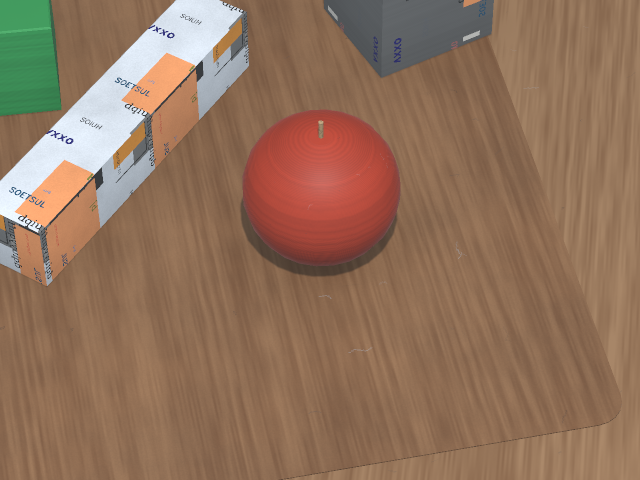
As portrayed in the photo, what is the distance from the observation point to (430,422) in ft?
3.618

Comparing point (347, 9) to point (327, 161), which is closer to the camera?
point (327, 161)

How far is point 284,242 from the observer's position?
1134 millimetres

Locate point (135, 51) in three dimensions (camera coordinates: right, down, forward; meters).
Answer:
(-0.099, -0.101, 1.215)

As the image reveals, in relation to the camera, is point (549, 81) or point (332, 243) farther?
point (549, 81)

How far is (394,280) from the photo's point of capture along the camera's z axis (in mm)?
1163

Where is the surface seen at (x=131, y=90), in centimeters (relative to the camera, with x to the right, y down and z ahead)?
(-9.9, -7.9, 119.6)

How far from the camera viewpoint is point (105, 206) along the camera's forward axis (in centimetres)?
118.2

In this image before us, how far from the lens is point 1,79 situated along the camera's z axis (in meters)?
1.222

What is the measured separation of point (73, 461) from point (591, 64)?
1.258ft

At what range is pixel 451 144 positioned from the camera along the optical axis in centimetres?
122.7

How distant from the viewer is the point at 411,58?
1.262 metres

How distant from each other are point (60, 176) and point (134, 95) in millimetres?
68

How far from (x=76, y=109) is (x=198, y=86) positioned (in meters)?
0.073

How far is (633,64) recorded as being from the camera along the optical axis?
4.161ft

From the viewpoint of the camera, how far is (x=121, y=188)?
3.904 feet

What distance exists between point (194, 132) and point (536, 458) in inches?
10.95

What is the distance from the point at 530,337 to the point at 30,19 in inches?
12.38

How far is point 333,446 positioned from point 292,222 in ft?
0.373

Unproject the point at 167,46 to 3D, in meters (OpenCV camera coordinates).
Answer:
(-0.082, -0.104, 1.218)
